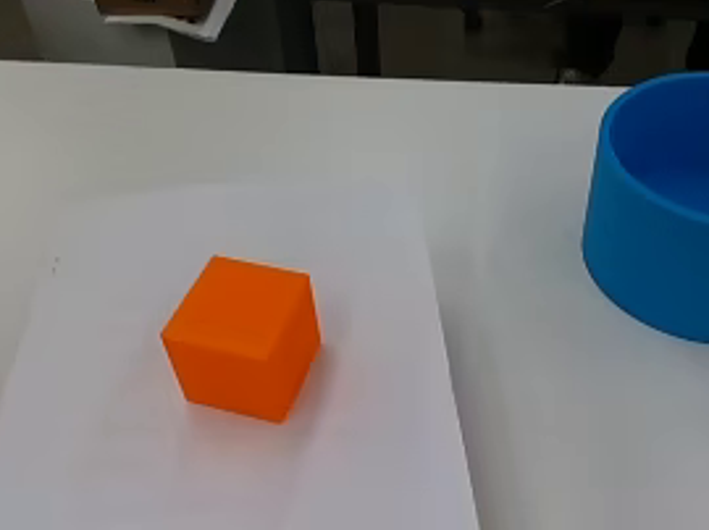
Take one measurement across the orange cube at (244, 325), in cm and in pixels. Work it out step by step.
Actual size ≈ 6.9 cm
Endpoints: (224, 407), (260, 262)
Size in pixels = √((260 - 224)² + (407 - 262)²) = 149 px
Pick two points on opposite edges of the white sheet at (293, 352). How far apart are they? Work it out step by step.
Actual size ≈ 21.7 cm
Endpoints: (19, 352), (445, 352)
Size in pixels = 445 - 19 = 426 px
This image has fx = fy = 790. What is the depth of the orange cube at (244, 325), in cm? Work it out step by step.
Depth = focal length · actual size / size in pixels = 790 · 6.9 / 149 = 36.6 cm
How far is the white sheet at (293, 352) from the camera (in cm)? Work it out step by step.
Depth = focal length · actual size / size in pixels = 790 · 21.7 / 426 = 40.2 cm
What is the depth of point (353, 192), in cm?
50.0
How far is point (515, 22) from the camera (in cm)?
249.9
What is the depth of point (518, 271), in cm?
57.6
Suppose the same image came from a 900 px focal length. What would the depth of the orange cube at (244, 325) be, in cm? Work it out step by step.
Depth = focal length · actual size / size in pixels = 900 · 6.9 / 149 = 41.7 cm
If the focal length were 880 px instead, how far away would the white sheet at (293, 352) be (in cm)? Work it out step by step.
Depth = focal length · actual size / size in pixels = 880 · 21.7 / 426 = 44.8 cm
